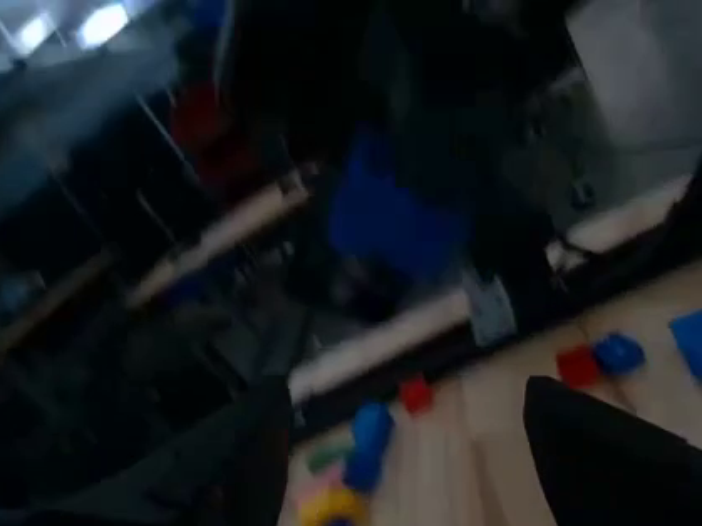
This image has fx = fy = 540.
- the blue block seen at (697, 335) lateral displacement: right by 24.9 centimeters
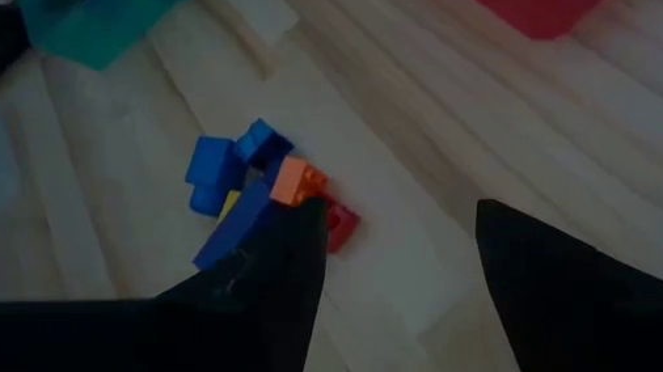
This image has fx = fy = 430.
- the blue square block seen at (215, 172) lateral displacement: left by 12.4 centimeters
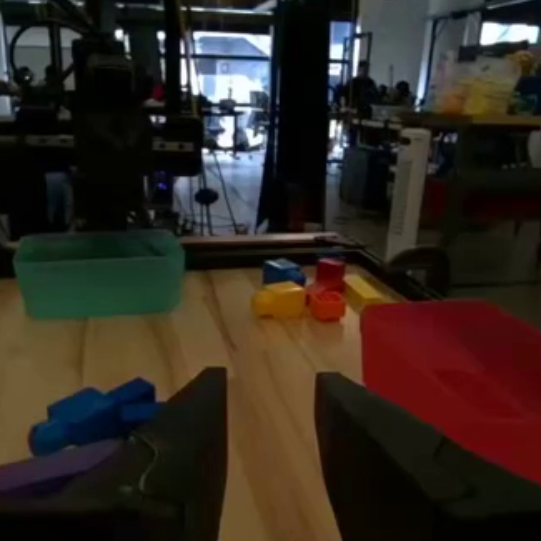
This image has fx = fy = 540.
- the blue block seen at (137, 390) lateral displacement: left by 7.4 centimeters
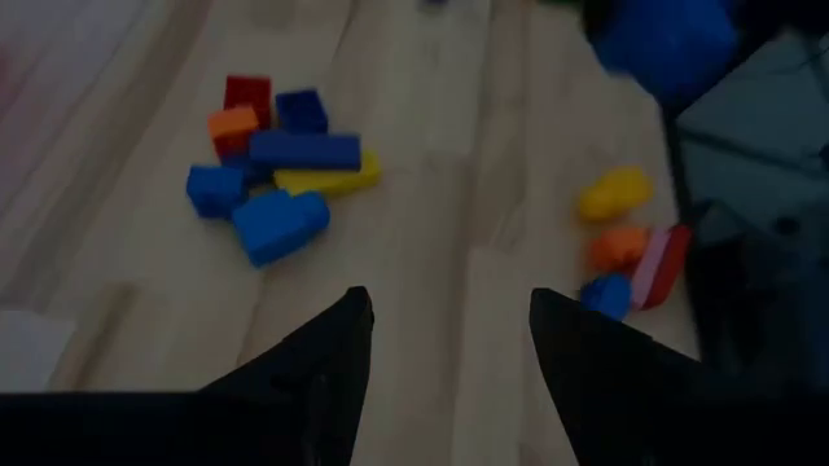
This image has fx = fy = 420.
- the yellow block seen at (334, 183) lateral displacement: left by 7.1 centimeters
